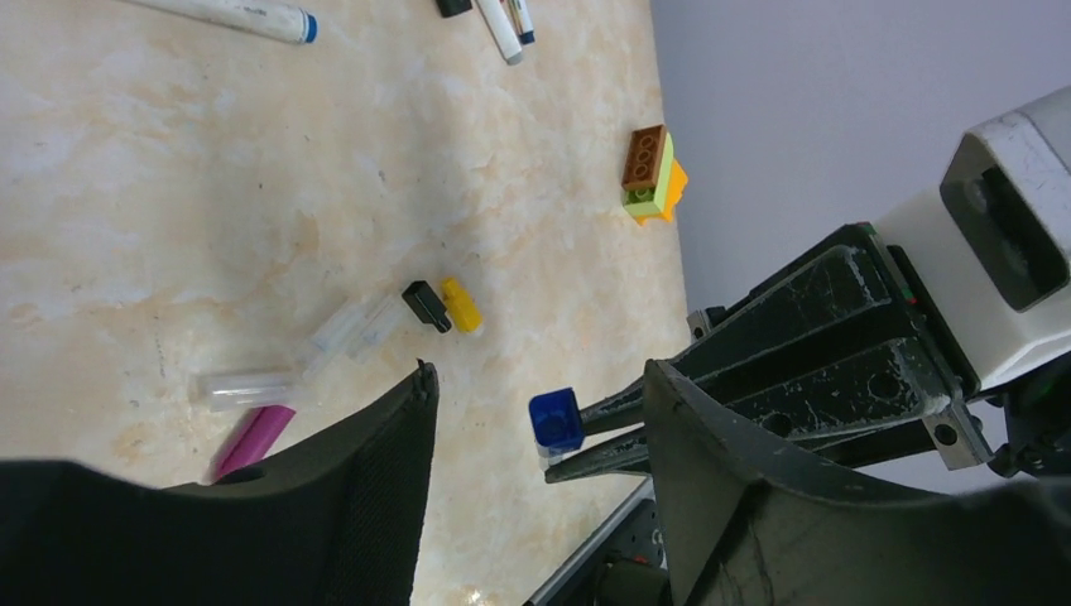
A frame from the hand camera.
the blue cap @ x=552, y=407 measured width ... 0.5 inches.
closer to camera (the blue cap @ x=552, y=407 vs the white pen @ x=503, y=41) ... The blue cap.
